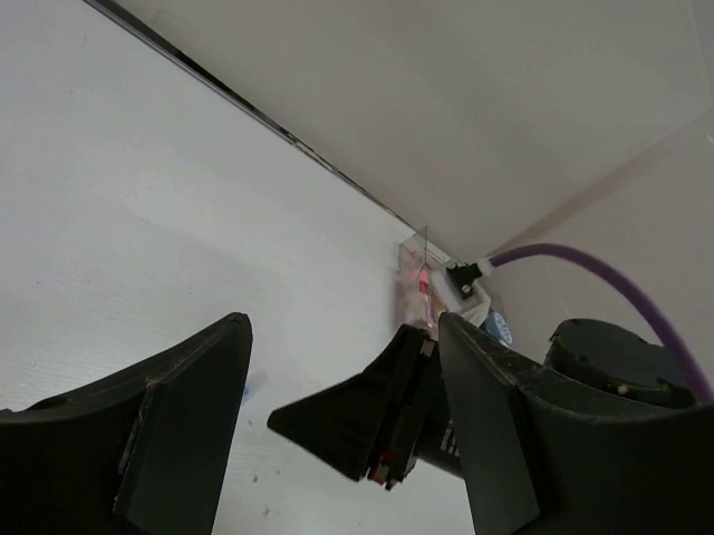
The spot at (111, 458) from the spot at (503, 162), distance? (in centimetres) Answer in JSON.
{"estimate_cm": 84.6}
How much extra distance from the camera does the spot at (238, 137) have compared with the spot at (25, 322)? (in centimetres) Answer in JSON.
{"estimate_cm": 29.5}
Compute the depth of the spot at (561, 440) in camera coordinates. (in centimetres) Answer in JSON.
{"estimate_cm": 5.8}
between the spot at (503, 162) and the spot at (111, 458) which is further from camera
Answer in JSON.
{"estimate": "spot at (503, 162)"}
